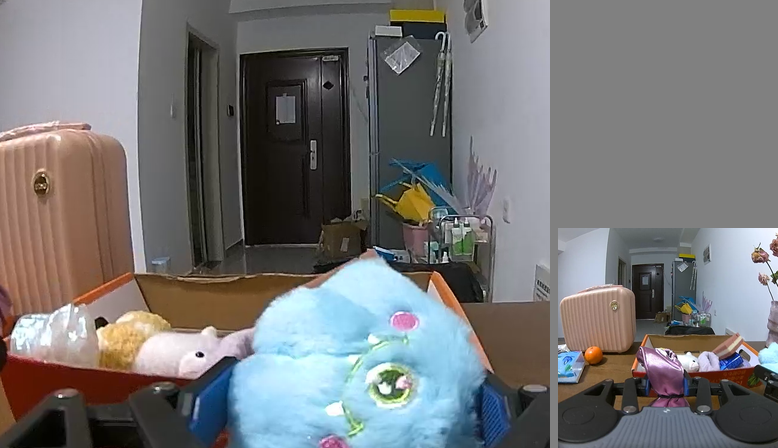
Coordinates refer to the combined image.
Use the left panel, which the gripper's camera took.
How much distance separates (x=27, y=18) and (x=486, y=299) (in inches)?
140.71

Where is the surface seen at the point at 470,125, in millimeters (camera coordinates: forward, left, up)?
(2225, -1045, 556)

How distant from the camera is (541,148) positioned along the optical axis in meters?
1.254

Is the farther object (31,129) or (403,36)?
(403,36)

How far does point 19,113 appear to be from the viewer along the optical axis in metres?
2.834

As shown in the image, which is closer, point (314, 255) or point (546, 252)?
point (546, 252)

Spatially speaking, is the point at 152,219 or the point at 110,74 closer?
the point at 110,74

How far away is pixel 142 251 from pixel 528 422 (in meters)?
2.910

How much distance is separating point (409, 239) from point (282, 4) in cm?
300.6

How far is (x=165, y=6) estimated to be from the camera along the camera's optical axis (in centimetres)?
292.1

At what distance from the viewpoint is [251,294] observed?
0.451m

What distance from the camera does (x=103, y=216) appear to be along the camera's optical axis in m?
0.519

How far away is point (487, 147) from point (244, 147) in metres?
3.237

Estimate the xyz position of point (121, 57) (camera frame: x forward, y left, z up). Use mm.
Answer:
(2642, 1021, 1075)

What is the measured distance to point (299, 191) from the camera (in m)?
4.801

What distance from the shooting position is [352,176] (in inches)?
183.95

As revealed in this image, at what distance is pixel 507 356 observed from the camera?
357 millimetres
